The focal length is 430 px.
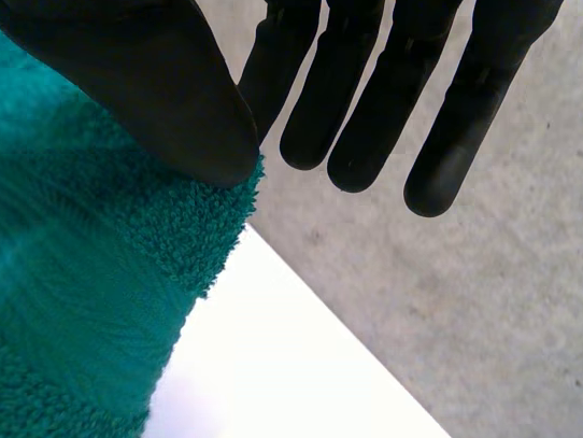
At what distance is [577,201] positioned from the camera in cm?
58.8

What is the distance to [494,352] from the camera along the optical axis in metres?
0.662

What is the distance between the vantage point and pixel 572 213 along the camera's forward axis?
59.3 cm

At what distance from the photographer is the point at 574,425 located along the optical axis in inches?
25.04

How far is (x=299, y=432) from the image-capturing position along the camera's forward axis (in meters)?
0.475

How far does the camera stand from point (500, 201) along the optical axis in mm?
625

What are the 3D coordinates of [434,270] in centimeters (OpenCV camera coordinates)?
(22.8, 8.2, 67.6)

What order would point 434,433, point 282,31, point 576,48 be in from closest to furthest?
point 282,31
point 576,48
point 434,433

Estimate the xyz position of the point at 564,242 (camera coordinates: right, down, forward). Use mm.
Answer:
(394, 34, 603)

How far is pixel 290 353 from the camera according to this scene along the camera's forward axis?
1.878 ft

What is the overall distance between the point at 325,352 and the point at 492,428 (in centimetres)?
30.9

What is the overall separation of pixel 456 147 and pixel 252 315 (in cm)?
49.0

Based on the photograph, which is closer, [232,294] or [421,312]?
[232,294]

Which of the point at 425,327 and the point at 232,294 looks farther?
the point at 425,327

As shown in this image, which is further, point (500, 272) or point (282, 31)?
point (500, 272)

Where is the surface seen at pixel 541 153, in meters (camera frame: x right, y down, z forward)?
(0.359, -0.094, 0.595)

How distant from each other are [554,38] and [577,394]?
1.702 ft

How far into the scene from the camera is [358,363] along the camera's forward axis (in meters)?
0.679

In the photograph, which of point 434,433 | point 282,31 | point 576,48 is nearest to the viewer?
point 282,31

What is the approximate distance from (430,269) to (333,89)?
596 mm

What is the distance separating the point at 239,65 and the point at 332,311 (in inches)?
18.32

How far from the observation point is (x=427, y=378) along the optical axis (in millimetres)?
707

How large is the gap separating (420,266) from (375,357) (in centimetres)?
17.9
